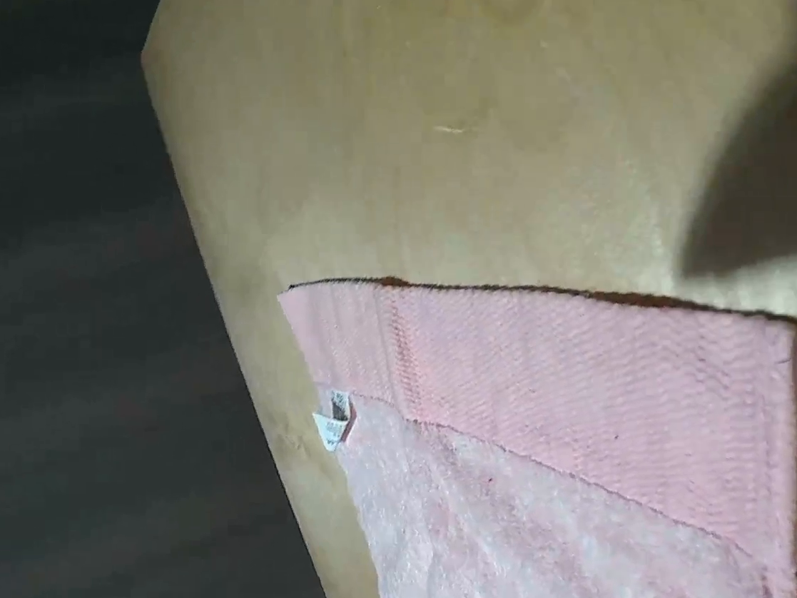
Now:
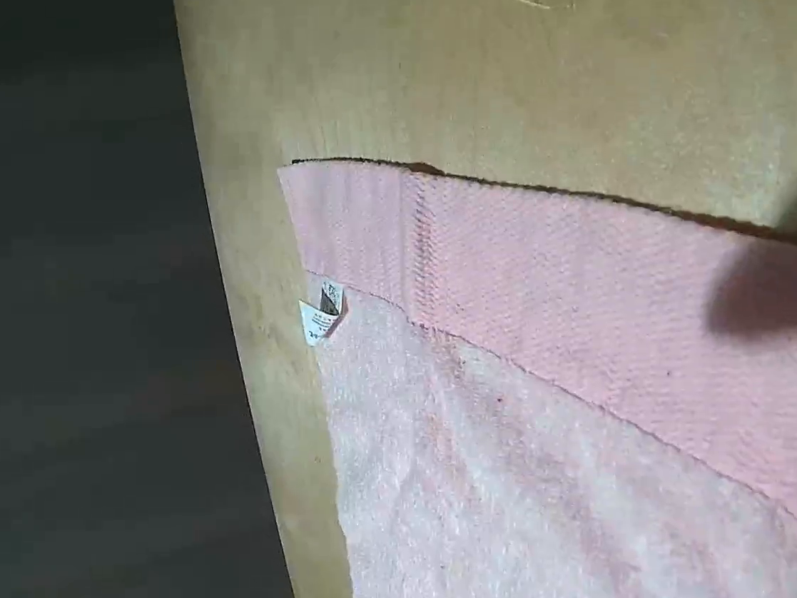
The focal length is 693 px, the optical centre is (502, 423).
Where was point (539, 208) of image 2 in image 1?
[486, 304]
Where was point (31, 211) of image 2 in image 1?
[70, 358]
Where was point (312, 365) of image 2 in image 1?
[336, 468]
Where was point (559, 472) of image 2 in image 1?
[550, 538]
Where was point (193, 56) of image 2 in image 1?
[192, 200]
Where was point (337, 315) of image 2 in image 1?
[348, 421]
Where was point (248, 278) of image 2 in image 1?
[272, 394]
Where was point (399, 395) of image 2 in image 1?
[410, 485]
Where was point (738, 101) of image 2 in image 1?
[618, 190]
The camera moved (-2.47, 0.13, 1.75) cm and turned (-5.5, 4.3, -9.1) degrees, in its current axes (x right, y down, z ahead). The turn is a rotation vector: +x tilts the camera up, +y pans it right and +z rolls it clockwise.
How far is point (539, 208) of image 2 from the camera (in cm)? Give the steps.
In image 1: (486, 304)
Lens distortion: small
Without the rotation = (486, 304) rotated by (5.5, -4.3, 9.1) degrees = (458, 229)
Disparity in x = 458 - 539 = -81 px
Pixels from centre = 458 - 502 = -44 px
Depth = (focal length × move right - pixels from centre × move ahead) / disparity = (693 × (-2.47) - (-44) × 1.75) / (-81) = (-1711.71 - (-77)) / (-81) = -1634.71 / (-81) = 20.2 cm
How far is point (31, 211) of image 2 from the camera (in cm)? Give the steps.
In image 1: (70, 358)
Lens distortion: too large to triangulate
Depth by eye ≈ 89.2 cm
